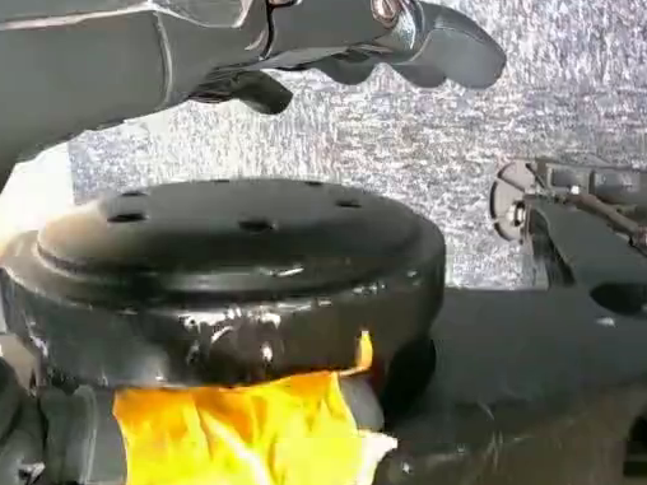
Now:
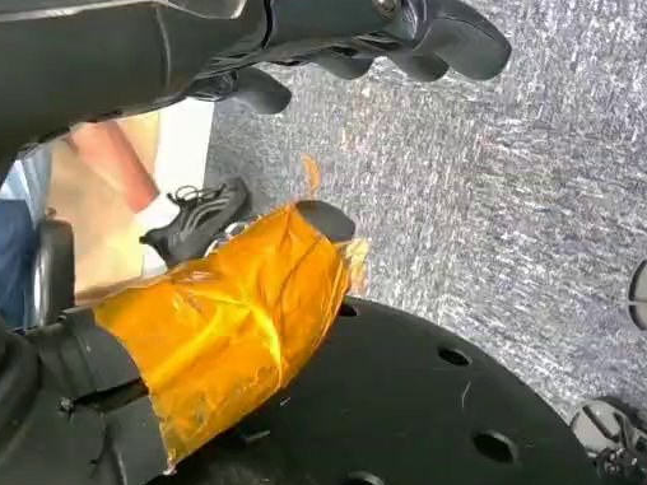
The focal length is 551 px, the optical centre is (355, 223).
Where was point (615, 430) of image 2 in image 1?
hidden
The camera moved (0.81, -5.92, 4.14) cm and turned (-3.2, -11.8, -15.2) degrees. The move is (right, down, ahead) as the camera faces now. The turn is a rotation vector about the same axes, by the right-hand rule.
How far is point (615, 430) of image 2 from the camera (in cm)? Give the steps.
Match in image 1: hidden, so can't triangulate
Estimated depth: about 56.4 cm
